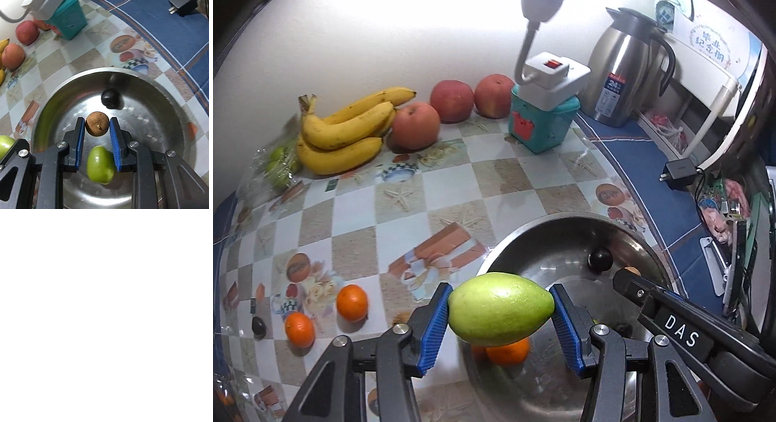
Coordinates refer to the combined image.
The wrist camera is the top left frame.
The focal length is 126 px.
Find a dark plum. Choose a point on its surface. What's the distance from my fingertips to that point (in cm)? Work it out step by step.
Where the fingertips would meet: pixel (96, 123), depth ≈ 12.9 cm
Dark plum: pixel (110, 99), depth ≈ 17.6 cm
Forward = object depth - fingertip depth = 17.6 - 12.9 = 4.7 cm
Right of the fingertips ≈ 2.0 cm
Down from the fingertips ≈ -2.2 cm
Straight-line distance = √(forward² + right² + down²) = √(4.7² + 2.0² + (-2.2)²) = 5.6 cm
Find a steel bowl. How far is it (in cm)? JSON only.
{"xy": [150, 108], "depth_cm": 16.8}
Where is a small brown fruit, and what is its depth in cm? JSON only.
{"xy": [97, 126], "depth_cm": 11.5}
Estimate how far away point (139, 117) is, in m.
0.174
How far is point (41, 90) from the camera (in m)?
0.248
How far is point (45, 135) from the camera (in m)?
0.194
